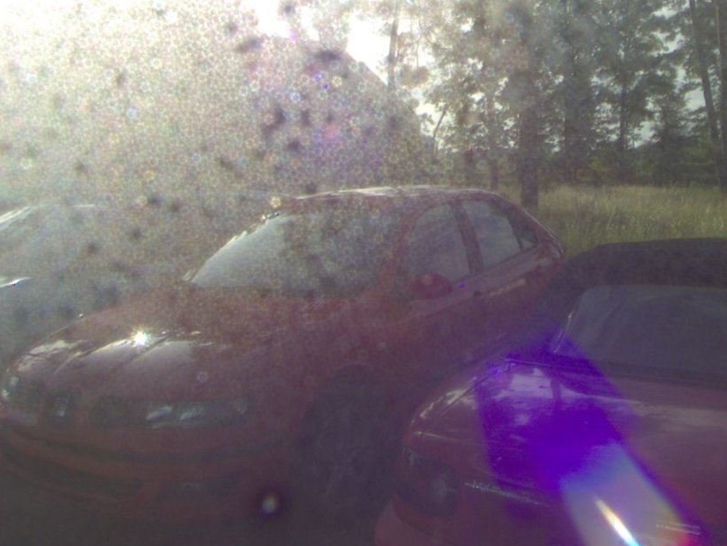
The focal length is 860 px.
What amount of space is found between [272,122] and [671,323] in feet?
44.2

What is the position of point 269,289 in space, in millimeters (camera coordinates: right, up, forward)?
(-490, -78, 4586)

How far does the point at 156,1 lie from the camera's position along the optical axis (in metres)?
12.3

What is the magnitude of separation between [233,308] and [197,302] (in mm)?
274

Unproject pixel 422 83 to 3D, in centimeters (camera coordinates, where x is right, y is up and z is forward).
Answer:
(392, 1205, 5612)

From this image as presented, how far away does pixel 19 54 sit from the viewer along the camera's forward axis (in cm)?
1175

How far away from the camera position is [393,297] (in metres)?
4.34

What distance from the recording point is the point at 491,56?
49280 millimetres

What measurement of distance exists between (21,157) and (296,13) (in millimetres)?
56929

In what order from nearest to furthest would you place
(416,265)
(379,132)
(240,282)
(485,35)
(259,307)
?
(259,307) → (240,282) → (416,265) → (485,35) → (379,132)

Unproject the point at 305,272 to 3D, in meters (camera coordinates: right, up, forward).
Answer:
(-0.40, 0.01, 5.90)

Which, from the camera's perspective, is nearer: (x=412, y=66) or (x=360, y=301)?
(x=360, y=301)

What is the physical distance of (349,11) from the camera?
47.4ft

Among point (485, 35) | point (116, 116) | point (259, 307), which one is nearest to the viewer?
point (259, 307)

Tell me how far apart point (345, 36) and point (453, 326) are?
1084 cm

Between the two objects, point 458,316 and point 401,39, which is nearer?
point 458,316

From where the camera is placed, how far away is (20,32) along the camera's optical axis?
11.7m

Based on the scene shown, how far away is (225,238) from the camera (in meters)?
5.32

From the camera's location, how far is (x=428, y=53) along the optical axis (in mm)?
58047

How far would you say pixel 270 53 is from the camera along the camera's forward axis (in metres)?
15.5

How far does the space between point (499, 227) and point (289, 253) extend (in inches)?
57.2

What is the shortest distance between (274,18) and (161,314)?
10.6m

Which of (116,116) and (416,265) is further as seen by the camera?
(116,116)
